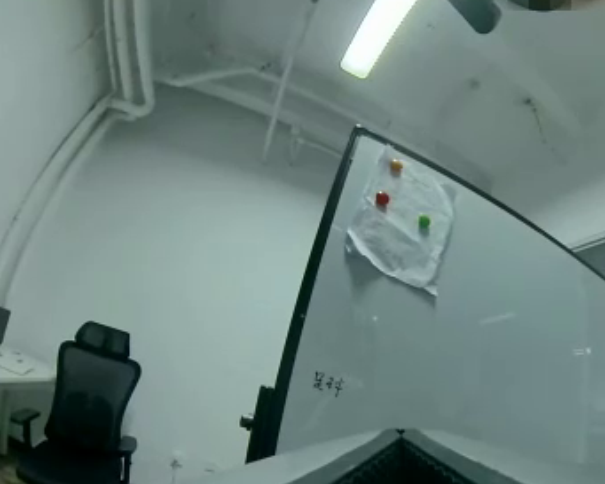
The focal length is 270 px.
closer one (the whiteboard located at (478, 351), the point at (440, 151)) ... whiteboard located at (478, 351)
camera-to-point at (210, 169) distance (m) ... 2.48
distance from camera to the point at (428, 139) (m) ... 2.64
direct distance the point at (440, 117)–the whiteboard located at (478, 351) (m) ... 2.63
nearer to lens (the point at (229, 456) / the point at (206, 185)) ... point at (229, 456)
